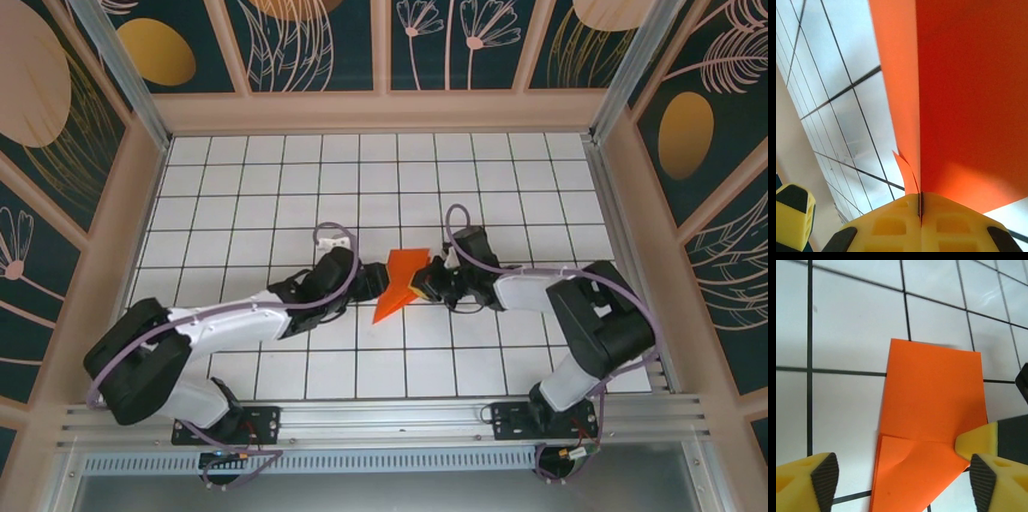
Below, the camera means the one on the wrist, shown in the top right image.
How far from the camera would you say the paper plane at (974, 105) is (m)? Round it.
0.08 metres
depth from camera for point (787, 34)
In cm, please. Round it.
35 centimetres
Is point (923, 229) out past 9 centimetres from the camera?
no
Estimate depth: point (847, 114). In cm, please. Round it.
24 centimetres
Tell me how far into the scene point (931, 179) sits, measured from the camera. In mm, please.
119 millimetres
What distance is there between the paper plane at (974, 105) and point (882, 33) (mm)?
73 millimetres
